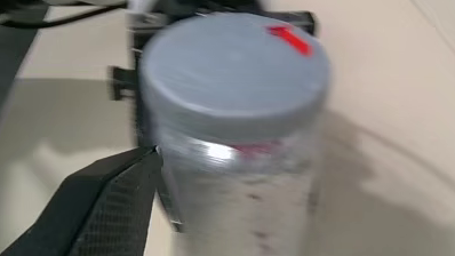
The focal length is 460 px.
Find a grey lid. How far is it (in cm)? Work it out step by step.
Pixel: (222, 78)
Opposite edges: (141, 78), (328, 78)
Apparent size = 328 − 141 = 187 px
Actual size ≈ 4.5 cm
Depth = focal length × actual size ÷ apparent size = 460 × 4.5 ÷ 187 = 11.1 cm
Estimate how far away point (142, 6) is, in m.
0.190
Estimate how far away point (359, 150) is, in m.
0.344
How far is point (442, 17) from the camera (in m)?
0.519
